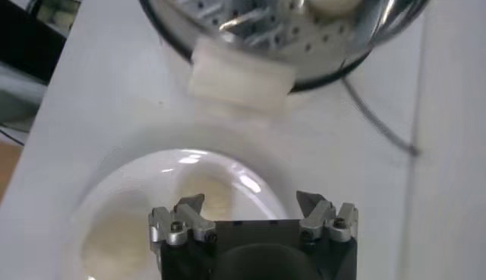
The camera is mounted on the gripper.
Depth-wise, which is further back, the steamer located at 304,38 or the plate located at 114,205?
plate
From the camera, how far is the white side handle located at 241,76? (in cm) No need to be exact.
20
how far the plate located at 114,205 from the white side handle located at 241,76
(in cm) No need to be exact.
26
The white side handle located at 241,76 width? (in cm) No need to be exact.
4
